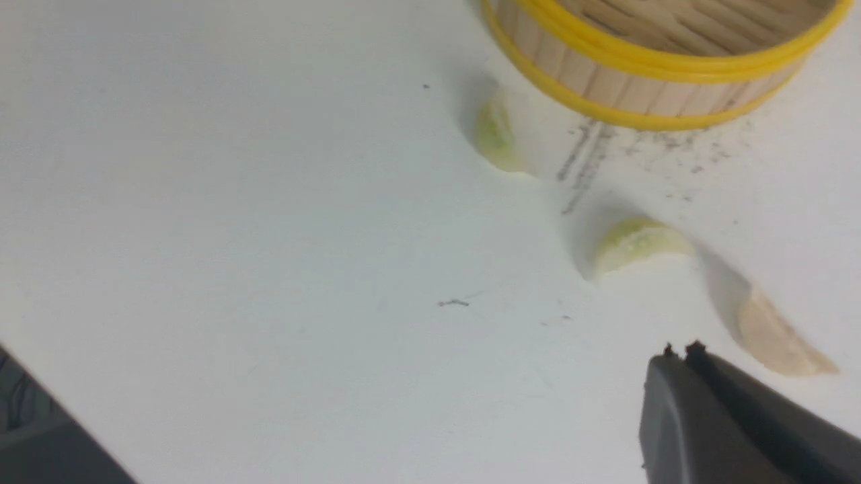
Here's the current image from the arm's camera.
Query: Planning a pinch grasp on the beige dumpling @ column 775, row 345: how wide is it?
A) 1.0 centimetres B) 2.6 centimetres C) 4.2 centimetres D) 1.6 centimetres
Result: B
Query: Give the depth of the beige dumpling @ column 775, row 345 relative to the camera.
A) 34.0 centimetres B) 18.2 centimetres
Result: A
